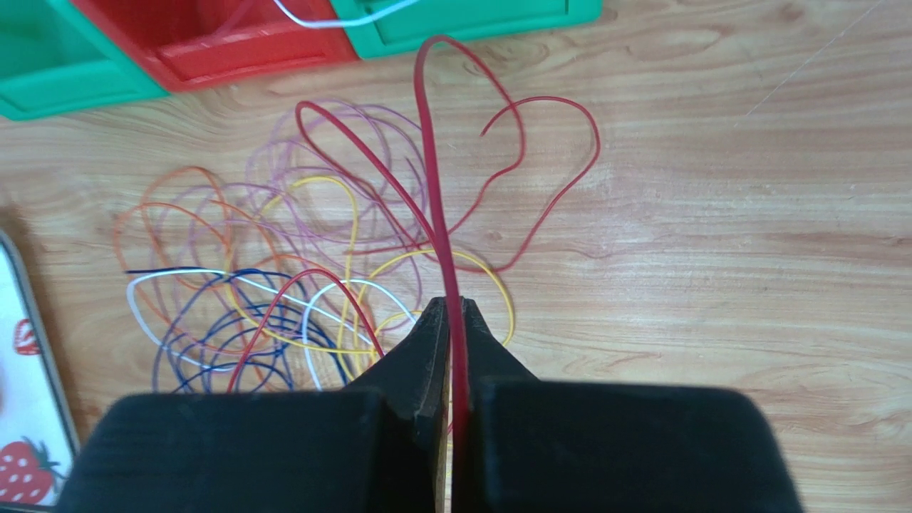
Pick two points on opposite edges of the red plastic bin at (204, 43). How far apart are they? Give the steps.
Physical span ≈ 12.0 cm
Opposite edges: (119, 45), (350, 45)
Span in the image = 350 - 119 = 231 px
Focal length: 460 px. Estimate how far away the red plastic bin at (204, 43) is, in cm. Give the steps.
Depth = focal length · physical span / span in the image = 460 · 12.0 / 231 = 23.9 cm
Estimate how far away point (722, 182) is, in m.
0.242
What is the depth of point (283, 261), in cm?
31.0
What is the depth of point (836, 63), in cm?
22.0
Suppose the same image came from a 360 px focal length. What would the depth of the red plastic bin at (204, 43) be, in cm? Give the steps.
Depth = focal length · physical span / span in the image = 360 · 12.0 / 231 = 18.7 cm
